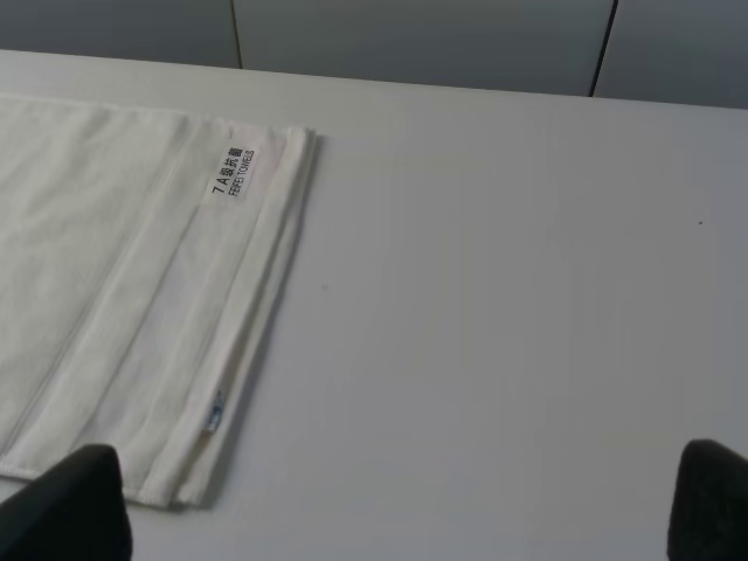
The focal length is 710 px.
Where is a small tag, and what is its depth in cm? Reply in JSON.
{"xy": [231, 178], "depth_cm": 54.6}
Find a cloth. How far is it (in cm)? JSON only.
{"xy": [149, 222], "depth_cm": 51.4}
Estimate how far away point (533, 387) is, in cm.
43.6
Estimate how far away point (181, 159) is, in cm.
55.7
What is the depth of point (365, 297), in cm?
47.7
